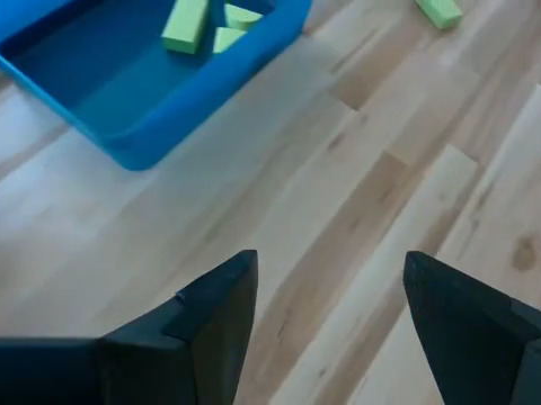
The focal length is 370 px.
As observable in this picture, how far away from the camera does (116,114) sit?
0.335 metres

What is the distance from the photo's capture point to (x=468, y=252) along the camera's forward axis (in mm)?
296

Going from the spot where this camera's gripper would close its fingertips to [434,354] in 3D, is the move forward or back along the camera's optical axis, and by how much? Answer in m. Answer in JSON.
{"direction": "back", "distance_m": 0.023}

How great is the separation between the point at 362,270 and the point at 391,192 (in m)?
0.077

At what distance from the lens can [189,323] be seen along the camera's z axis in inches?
2.55

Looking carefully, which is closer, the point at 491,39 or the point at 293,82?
the point at 293,82

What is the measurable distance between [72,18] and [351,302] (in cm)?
37.2

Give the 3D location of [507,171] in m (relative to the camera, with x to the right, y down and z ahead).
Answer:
(0.228, -0.030, 0.330)

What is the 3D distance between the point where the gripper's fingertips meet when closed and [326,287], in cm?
18.2

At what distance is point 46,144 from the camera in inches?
12.65

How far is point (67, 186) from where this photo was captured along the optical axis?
0.308m

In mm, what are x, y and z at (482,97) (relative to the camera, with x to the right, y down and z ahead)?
(224, -111, 365)

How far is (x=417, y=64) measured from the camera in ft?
1.240

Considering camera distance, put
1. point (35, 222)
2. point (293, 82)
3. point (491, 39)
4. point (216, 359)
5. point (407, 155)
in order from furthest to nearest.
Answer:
1. point (491, 39)
2. point (293, 82)
3. point (407, 155)
4. point (35, 222)
5. point (216, 359)

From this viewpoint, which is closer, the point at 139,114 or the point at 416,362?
the point at 416,362

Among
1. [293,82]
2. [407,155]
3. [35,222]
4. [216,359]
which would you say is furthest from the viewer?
[293,82]

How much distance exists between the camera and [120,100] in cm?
34.0

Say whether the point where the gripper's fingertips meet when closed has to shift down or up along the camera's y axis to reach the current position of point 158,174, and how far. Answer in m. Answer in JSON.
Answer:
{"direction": "up", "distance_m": 0.043}

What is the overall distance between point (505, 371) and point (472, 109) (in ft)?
1.197

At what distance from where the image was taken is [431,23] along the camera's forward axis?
0.405 m

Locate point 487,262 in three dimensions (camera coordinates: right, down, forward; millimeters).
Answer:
(185, 51, 293)

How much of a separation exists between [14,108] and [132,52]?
11.2 centimetres

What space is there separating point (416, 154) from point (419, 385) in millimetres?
198

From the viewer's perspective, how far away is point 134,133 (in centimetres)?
25.6

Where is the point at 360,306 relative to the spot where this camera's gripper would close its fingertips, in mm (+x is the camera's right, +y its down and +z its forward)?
(49, 61, 169)

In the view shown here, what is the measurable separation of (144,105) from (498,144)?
340mm

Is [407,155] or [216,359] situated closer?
[216,359]
